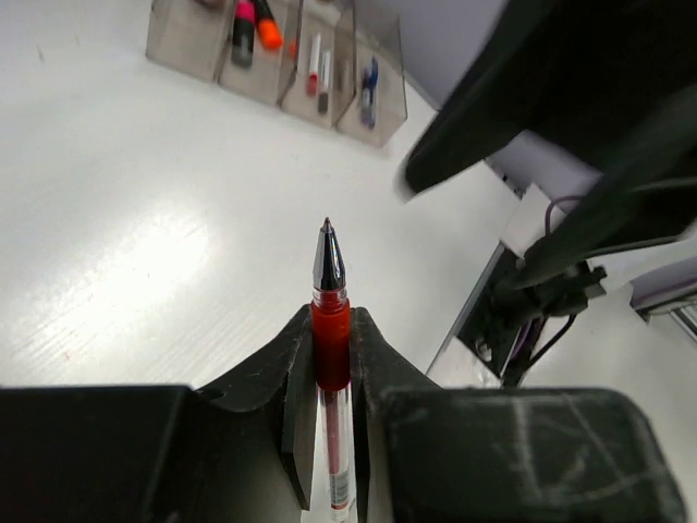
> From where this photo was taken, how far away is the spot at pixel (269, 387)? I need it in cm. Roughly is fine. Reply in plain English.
The camera is 8 centimetres from the spot at pixel (269, 387).
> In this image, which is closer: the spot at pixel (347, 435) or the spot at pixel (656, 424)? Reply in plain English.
That's the spot at pixel (347, 435).
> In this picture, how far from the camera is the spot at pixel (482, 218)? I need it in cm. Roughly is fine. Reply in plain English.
That's 65 centimetres.
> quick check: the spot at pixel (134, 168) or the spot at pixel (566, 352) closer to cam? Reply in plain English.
Should be the spot at pixel (134, 168).
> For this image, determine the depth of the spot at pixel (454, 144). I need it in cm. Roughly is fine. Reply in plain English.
The camera is 12 centimetres from the spot at pixel (454, 144).
